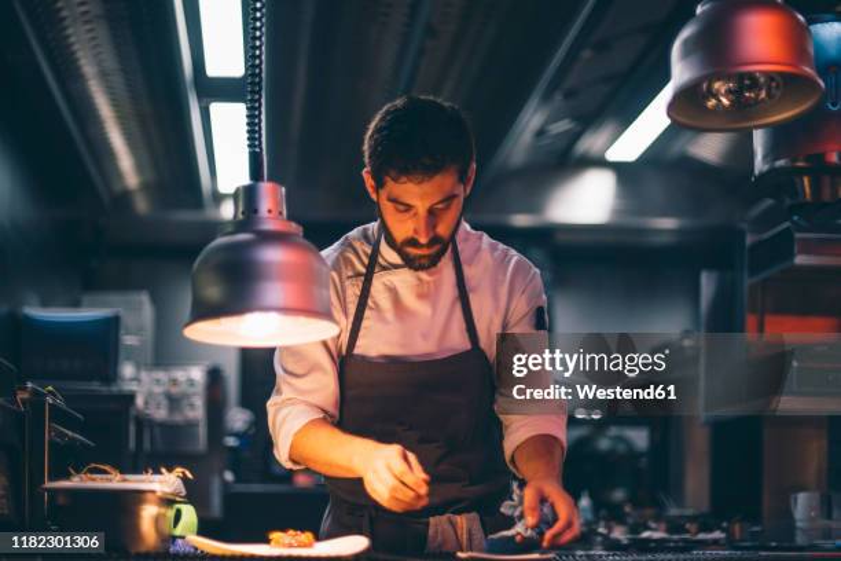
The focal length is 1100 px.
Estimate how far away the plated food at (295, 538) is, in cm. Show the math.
Edges: (267, 538), (316, 538)
Real size ≈ 7.3 cm
Size in the image = 316 - 267 = 49 px
Distance from the camera = focal length × real size / size in the image = 1100 × 7.3 / 49 = 163.9 cm
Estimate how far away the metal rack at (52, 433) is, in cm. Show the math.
Edges: (31, 382), (41, 529)
Real size ≈ 25.3 cm
Size in the image = √((41 - 31)² + (529 - 382)²) = 147 px
Distance from the camera = focal length × real size / size in the image = 1100 × 25.3 / 147 = 189.3 cm
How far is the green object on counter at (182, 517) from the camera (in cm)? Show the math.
Edges: (183, 502), (183, 537)
Real size ≈ 6.2 cm
Size in the image = 537 - 502 = 35 px
Distance from the camera = focal length × real size / size in the image = 1100 × 6.2 / 35 = 194.9 cm
